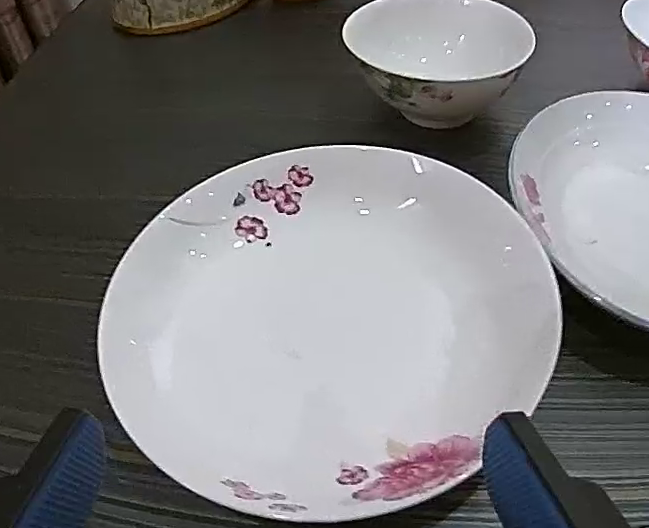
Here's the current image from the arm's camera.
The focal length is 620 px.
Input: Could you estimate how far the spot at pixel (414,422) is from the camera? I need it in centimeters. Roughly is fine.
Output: approximately 23 centimeters
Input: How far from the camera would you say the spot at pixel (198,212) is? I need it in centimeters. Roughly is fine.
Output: approximately 29 centimeters
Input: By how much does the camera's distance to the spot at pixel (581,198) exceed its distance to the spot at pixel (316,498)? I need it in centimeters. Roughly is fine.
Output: approximately 10 centimeters
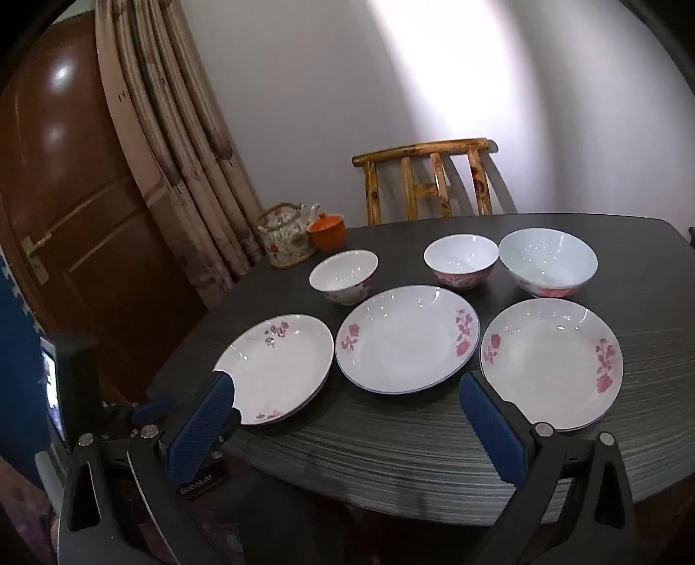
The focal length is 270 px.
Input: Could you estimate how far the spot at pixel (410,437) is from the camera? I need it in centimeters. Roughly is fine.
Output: approximately 23 centimeters
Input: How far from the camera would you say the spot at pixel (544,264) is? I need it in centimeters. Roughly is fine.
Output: approximately 33 centimeters
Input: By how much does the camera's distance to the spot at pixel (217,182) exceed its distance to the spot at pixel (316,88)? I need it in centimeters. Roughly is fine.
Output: approximately 24 centimeters
